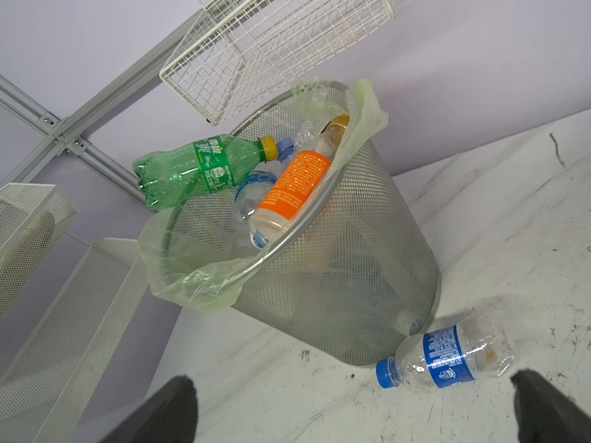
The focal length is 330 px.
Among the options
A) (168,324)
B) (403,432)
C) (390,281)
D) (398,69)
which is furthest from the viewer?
(168,324)

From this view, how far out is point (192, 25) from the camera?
0.50 meters

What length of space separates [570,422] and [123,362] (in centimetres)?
84.3

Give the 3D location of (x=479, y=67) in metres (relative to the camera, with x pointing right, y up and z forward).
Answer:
(0.283, 0.222, 0.462)

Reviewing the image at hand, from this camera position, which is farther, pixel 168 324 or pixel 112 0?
pixel 168 324

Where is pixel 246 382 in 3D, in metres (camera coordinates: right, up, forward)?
(-0.076, -0.253, 0.604)

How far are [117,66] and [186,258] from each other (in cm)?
41.8

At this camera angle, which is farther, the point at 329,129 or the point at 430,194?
the point at 430,194

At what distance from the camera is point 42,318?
69.3cm

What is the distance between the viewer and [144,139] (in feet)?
2.49

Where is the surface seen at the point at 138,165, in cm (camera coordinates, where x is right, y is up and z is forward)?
(-17.2, 6.1, 40.8)

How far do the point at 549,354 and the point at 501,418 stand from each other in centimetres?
8.3

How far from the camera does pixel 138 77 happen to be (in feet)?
1.98

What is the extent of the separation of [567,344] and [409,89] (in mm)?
398

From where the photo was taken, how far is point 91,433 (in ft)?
2.34

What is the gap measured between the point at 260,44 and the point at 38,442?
613mm

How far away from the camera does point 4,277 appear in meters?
0.56

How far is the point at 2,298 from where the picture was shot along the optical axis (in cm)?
56.3

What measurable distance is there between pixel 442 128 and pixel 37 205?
67.0cm

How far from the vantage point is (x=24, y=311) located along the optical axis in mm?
686

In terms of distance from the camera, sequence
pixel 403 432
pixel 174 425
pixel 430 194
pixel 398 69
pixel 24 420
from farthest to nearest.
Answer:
pixel 24 420, pixel 430 194, pixel 398 69, pixel 403 432, pixel 174 425

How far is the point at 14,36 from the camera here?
0.63 m

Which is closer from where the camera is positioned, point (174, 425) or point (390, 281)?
point (174, 425)
